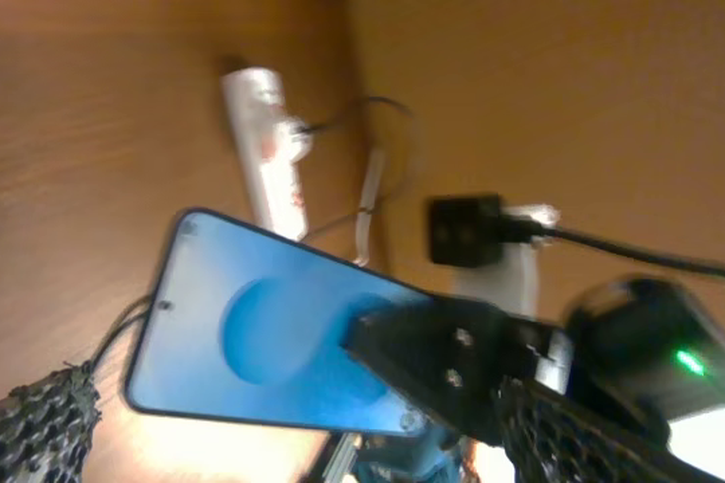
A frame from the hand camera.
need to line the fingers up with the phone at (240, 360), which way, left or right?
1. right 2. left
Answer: 2. left
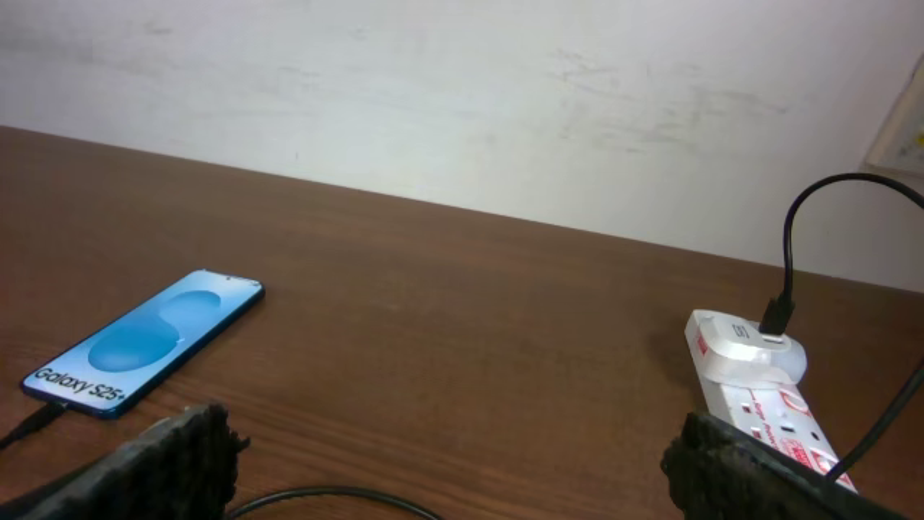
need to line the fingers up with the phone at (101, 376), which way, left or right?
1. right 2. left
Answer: 2. left
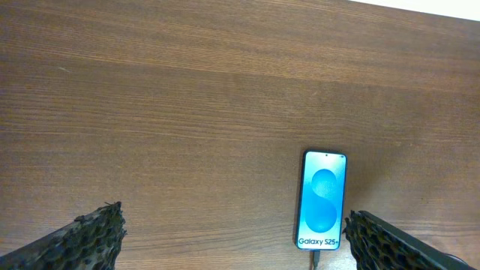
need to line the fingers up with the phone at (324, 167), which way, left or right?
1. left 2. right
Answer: 2. right
